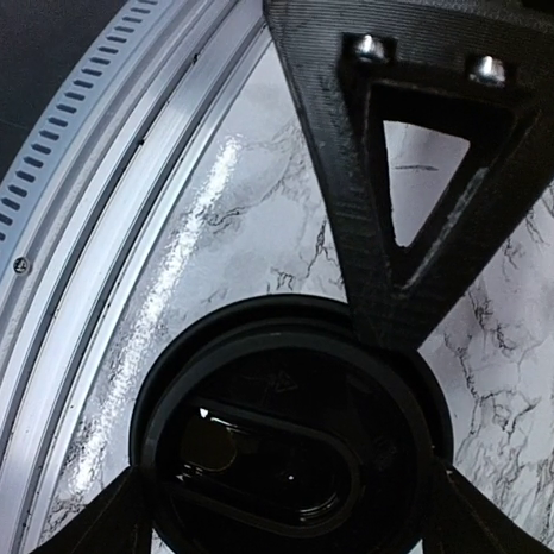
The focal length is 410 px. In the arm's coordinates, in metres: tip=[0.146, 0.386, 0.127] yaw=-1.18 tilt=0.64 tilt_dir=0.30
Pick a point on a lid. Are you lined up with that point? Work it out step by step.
Lid: pixel (281, 440)
Going straight down, the gripper lands at: (287, 490)
Error right in the image ~ -0.002 m
Error up in the image ~ 0.015 m
Image right, in the arm's axes = (cos(yaw), sin(yaw)) = (cos(-1.18), sin(-1.18)) = (0.381, -0.925)
Image up, in the arm's axes = (-sin(yaw), cos(yaw)) = (0.925, 0.381)
Move = error right * image right + error up * image up = -0.002 * (0.381, -0.925) + 0.015 * (0.925, 0.381) = (0.013, 0.008) m
New position = tip + move = (0.146, 0.386) + (0.013, 0.008) = (0.159, 0.394) m
Distance to move = sqrt(0.013**2 + 0.008**2) = 0.015 m
Lined up (within 0.02 m)? 0.015 < 0.02, so yes
